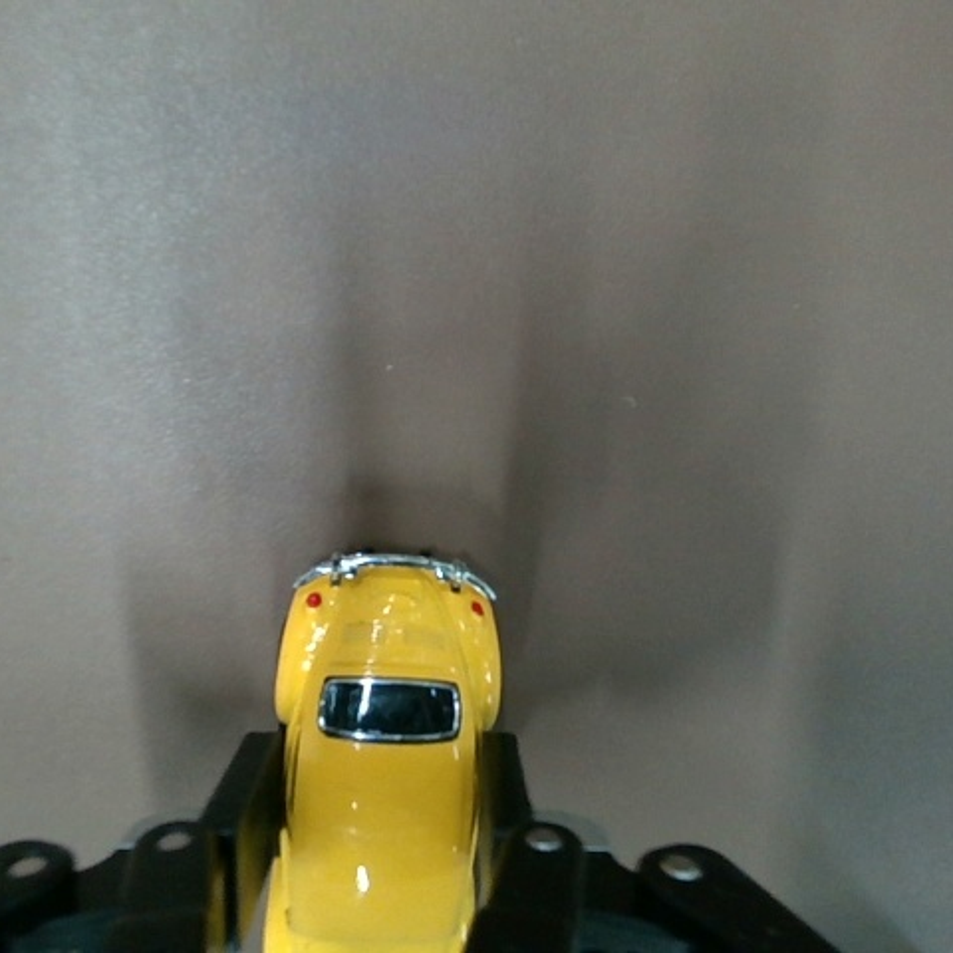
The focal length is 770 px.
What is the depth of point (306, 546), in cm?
15.7
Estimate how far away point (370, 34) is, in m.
0.13
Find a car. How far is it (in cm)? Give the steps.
Location: (388, 670)
Opposite edges: (284, 750), (476, 758)
Apparent size = sqrt((476 - 284)**2 + (758 - 750)**2) = 192 px
Real size ~ 3.6 cm
Depth = focal length * real size / apparent size = 770 * 3.6 / 192 = 14.4 cm
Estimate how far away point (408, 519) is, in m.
0.16
